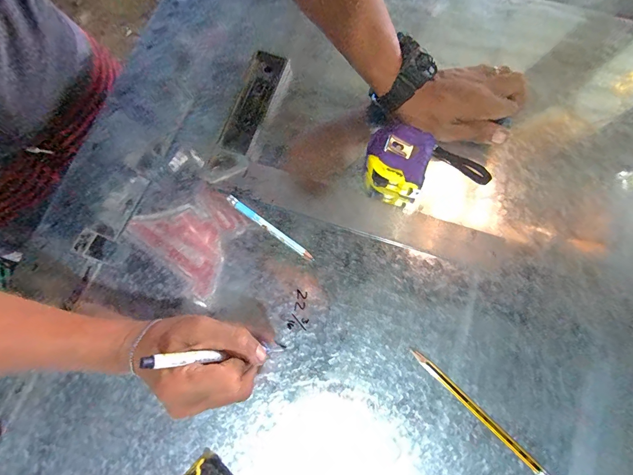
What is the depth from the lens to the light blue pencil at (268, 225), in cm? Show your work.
Edge pixels: (226, 197), (312, 260)
True size parallel to the image plane ≈ 11.8 cm
Size in pixels = √((312 − 226)² + (260 − 197)²) = 107 px
Focal length ≈ 330 px
Depth = focal length × true size / size in pixels = 330 × 11.8 / 107 = 36.4 cm
